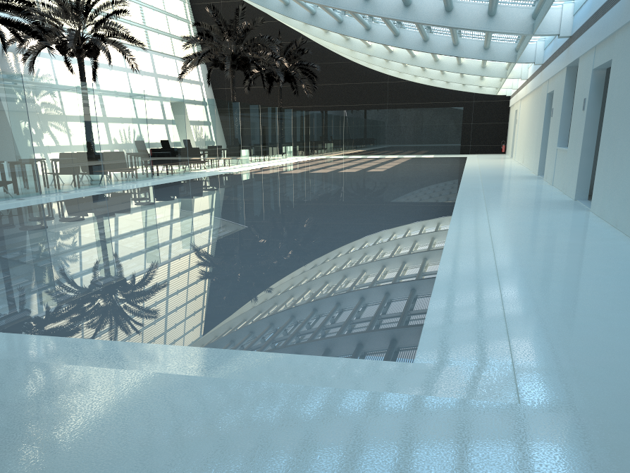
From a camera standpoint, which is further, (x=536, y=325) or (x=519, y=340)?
(x=536, y=325)

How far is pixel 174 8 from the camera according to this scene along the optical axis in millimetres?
39867

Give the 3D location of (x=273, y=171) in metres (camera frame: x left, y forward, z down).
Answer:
(1.60, 24.75, -2.44)

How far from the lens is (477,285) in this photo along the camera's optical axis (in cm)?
550

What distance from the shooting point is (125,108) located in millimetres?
18974

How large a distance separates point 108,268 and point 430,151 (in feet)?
112

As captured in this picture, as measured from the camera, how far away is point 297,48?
38.0 metres

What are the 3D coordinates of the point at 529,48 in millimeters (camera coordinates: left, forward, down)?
(-6628, 20824, -5673)

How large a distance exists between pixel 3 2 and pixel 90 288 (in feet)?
59.6

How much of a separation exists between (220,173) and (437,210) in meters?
13.9

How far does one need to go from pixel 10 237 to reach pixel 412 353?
7.01 m

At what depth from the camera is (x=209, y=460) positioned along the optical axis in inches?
93.1

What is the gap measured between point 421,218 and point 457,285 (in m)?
4.74

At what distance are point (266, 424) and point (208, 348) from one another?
4.22ft

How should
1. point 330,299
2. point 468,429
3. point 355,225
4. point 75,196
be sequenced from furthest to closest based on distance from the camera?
point 75,196
point 355,225
point 330,299
point 468,429

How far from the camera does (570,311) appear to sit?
14.9ft

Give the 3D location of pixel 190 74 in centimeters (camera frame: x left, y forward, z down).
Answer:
(762, 4012, -968)

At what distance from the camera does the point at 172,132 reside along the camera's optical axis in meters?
22.0

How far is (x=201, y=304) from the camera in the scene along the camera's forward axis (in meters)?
4.99

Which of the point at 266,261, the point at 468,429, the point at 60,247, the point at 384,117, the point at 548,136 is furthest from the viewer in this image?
the point at 384,117

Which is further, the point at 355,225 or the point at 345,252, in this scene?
the point at 355,225

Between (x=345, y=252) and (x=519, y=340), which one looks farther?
(x=345, y=252)

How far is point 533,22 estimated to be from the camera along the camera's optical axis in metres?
15.1
